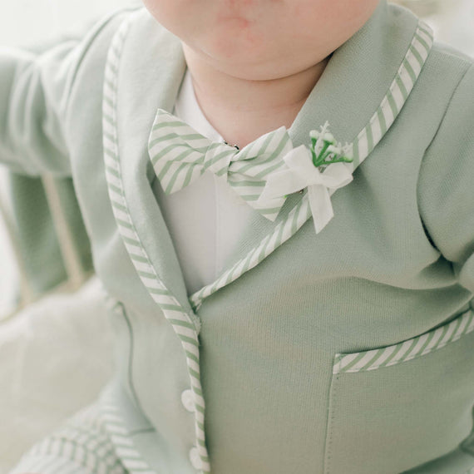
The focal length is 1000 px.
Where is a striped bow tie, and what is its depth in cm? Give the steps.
Position in the image: (218, 159)
Opposite edges: (148, 144), (284, 167)
Size in pixels = √((284 - 148)² + (167 - 144)²) = 138 px
True size ≈ 7.7 cm
Distance from the camera = focal length · true size / size in pixels = 1000 · 7.7 / 138 = 55.8 cm
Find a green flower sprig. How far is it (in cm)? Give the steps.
Position in the image: (327, 148)
Opposite edges: (311, 130), (340, 162)
Size in pixels = √((340 - 311)² + (162 - 130)²) = 43 px
True size ≈ 2.3 cm
Distance from the camera = focal length · true size / size in pixels = 1000 · 2.3 / 43 = 53.5 cm
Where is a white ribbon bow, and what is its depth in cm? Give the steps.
Position in the image: (310, 180)
Opposite edges: (276, 171), (332, 193)
Size in pixels = √((332 - 276)² + (193 - 171)²) = 60 px
True size ≈ 3.1 cm
Distance from the camera = focal length · true size / size in pixels = 1000 · 3.1 / 60 = 51.7 cm
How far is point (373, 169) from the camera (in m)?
0.54
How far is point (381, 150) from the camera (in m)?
0.55
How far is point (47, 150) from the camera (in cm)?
71.5
